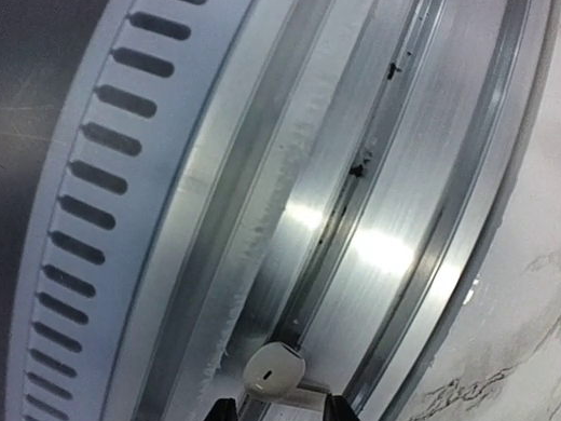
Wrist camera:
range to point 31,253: 9.3 centimeters
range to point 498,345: 10.6 centimeters
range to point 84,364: 9.8 centimeters
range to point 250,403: 10.3 centimeters
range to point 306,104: 9.3 centimeters
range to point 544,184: 10.0 centimeters
